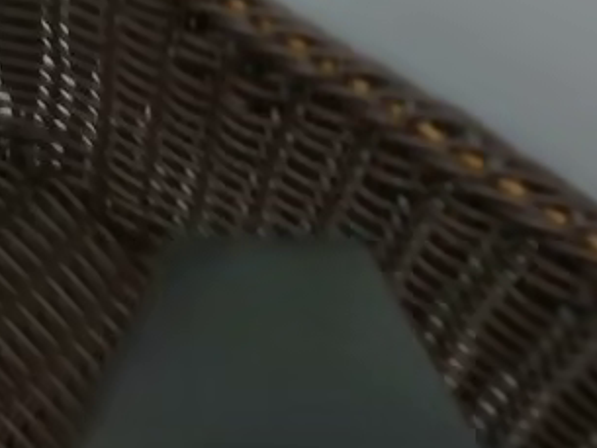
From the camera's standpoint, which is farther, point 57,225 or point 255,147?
point 57,225

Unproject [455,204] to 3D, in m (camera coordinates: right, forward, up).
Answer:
(0.038, 0.292, 0.005)

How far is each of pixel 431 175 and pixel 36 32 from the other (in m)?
0.141

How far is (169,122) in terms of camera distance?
1.133ft

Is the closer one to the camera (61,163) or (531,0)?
(531,0)

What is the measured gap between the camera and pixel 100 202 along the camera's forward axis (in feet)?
1.269

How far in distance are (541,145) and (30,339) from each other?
0.167 m

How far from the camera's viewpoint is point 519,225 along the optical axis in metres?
0.283

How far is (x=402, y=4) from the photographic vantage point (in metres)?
0.362

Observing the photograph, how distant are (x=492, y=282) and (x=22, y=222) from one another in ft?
0.527

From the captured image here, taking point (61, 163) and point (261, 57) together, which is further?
point (61, 163)

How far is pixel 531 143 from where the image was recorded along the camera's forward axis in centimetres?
36.6

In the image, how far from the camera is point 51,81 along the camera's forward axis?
1.218ft

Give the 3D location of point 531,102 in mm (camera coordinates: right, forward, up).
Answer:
(69, 356, 36)

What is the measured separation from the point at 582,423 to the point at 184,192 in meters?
0.132

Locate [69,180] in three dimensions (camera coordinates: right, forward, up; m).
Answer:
(-0.077, 0.392, 0.014)

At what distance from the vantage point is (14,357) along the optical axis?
35.3 cm

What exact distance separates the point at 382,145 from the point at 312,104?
0.85 inches

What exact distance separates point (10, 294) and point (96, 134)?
5.7 cm

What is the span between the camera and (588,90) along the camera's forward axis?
339 millimetres

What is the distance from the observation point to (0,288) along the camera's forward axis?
0.367 m
